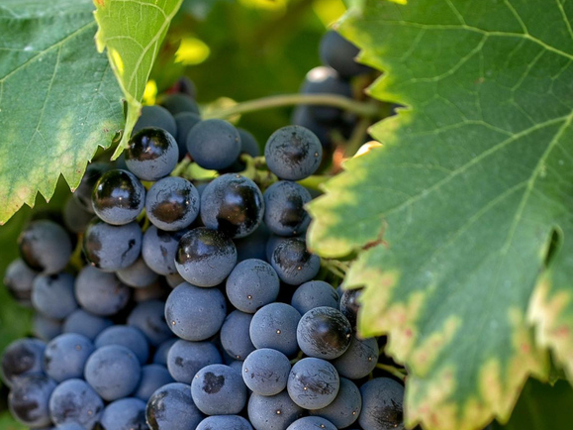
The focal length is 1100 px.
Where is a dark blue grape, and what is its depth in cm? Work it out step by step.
Pixel: (233, 205)
Opposite edges: (203, 193), (261, 218)
Size in pixels = sqrt((261 - 203)^2 + (218 - 193)^2) = 63 px
True size: about 1.5 cm
Depth = focal length * true size / size in pixels = 1100 * 1.5 / 63 = 26.2 cm
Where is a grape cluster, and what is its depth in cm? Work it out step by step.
Pixel: (331, 85)
Opposite edges: (323, 145), (342, 36)
Size in pixels = sqrt((342 - 323)^2 + (145 - 36)^2) = 111 px
True size: about 3.5 cm
Depth = focal length * true size / size in pixels = 1100 * 3.5 / 111 = 34.7 cm
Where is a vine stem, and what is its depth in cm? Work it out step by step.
Pixel: (297, 99)
Opposite edges: (204, 115), (376, 105)
Size in pixels = sqrt((376 - 204)^2 + (115 - 105)^2) = 172 px
True size: about 5.2 cm
Depth = focal length * true size / size in pixels = 1100 * 5.2 / 172 = 33.3 cm
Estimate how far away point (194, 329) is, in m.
0.268
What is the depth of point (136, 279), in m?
0.285
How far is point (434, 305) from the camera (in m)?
0.243
